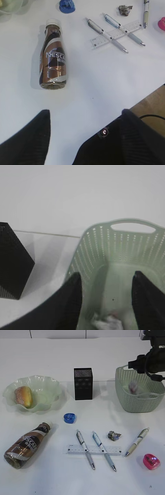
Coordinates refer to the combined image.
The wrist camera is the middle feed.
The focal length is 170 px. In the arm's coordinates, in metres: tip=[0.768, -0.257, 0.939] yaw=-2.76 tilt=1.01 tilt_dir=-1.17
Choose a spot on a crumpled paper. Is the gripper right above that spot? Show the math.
Crumpled paper: at (107, 324)
Going straight down, the gripper lands at: (107, 316)
Offset right in the image: about -0.001 m
Offset up in the image: about -0.010 m
Image right, in the arm's axes = (cos(yaw), sin(yaw)) = (cos(-2.76), sin(-2.76)) = (-0.928, -0.372)
Image up, in the arm's axes = (-sin(yaw), cos(yaw)) = (0.372, -0.928)
Move = offset right * image right + offset up * image up = -0.001 * (-0.928, -0.372) + (-0.010) * (0.372, -0.928) = (-0.003, 0.010) m
Target = tip + move = (0.768, -0.257) + (-0.003, 0.010) = (0.765, -0.247) m
Length of the move = sqrt((-0.003)^2 + 0.010^2) = 0.010 m
Lined up (within 0.02 m)? 0.010 < 0.02, so yes
